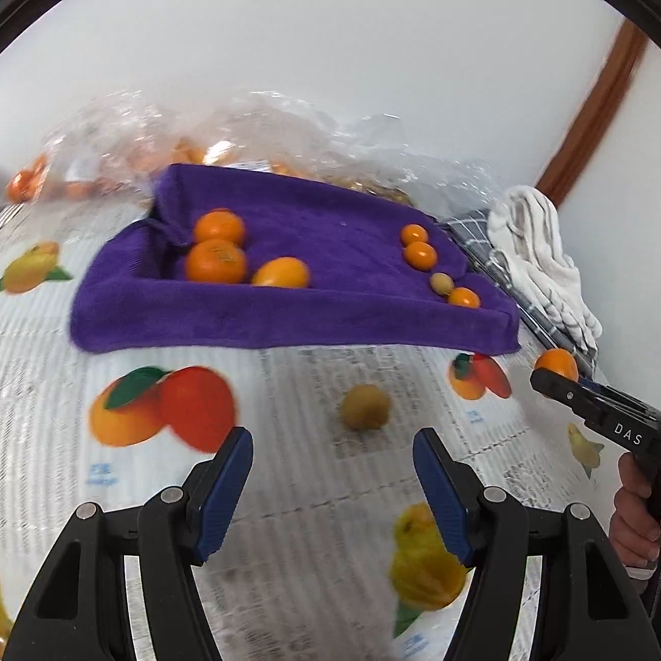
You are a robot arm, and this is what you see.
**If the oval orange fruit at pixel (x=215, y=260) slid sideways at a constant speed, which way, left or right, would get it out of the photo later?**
right

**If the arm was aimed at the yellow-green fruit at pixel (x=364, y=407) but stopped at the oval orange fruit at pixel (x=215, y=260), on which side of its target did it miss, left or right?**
left

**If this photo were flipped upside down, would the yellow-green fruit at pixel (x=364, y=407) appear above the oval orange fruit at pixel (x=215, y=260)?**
yes

